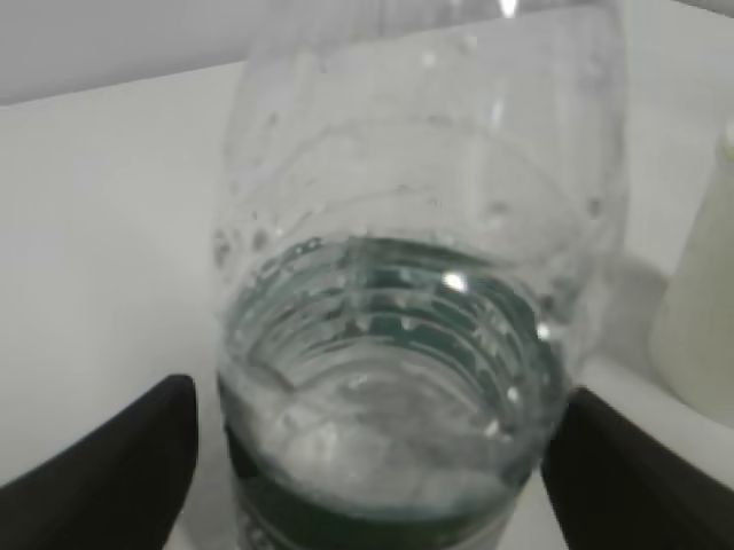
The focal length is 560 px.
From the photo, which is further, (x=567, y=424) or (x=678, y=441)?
(x=678, y=441)

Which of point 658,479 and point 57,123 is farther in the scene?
point 57,123

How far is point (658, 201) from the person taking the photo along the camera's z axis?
1.037 ft

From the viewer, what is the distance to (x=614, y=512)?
9.2 cm

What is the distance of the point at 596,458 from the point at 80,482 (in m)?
0.081

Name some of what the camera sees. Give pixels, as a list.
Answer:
- bottle (403, 262)

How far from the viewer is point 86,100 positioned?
0.322m

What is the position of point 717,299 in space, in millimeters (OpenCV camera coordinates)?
(116, 14, 190)

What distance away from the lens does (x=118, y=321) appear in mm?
199

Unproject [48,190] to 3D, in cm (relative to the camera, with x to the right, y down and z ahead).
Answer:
(-14.3, -3.0, 25.2)

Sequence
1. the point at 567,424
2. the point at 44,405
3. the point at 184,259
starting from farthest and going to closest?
the point at 184,259 → the point at 44,405 → the point at 567,424

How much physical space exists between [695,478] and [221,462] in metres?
0.126

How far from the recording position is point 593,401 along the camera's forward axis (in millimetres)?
107

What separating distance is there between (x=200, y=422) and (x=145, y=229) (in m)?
0.101

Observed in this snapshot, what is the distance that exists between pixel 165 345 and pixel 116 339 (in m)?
0.016

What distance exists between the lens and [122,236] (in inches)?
9.29

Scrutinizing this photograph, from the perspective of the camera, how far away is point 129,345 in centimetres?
19.2

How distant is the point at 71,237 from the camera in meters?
0.230
